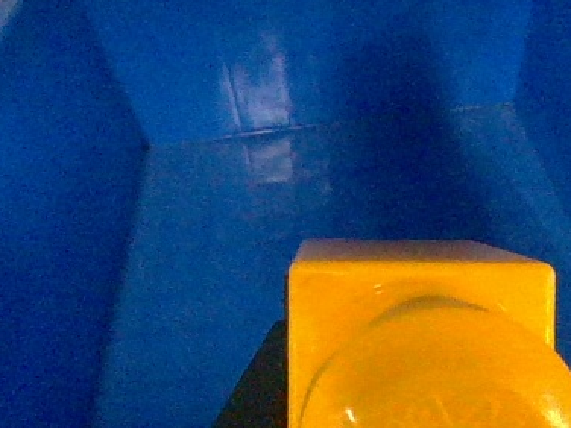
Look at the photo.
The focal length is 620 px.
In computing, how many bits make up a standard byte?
Eight

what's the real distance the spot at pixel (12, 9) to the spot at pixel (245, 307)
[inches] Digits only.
8.7

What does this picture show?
A glossy yellow block with a rounded raised part is seen close up against the smooth blue surfaces of what looks like a bin.

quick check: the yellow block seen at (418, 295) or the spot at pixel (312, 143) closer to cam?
yellow block seen at (418, 295)

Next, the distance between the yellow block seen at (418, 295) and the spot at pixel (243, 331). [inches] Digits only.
12.8

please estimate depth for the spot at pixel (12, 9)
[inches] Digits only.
13.9

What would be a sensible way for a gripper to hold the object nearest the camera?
By its flat opposite sides

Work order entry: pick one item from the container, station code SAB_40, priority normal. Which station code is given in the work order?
SAB_40

